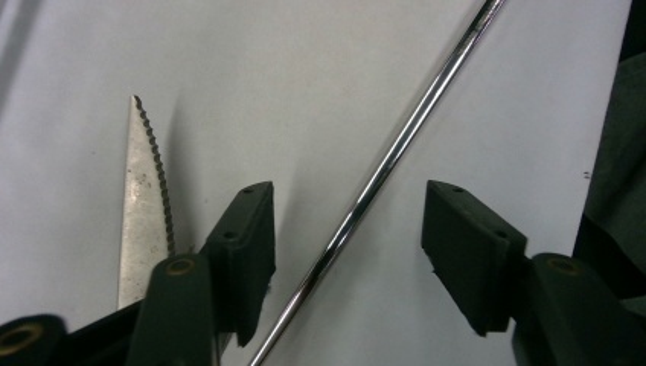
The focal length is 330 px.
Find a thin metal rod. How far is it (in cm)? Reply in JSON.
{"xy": [381, 173], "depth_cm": 13.0}
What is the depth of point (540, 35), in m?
0.134
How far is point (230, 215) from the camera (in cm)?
8.0
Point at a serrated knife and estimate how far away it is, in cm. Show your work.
Position in the image: (143, 206)
Endpoints: (123, 201), (163, 204)
Size in the image = sqrt((163 - 123)**2 + (204 - 201)**2) = 40 px
True size ~ 1.3 cm
Depth = focal length * true size / size in the image = 330 * 1.3 / 40 = 10.7 cm
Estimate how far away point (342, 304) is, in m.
0.128
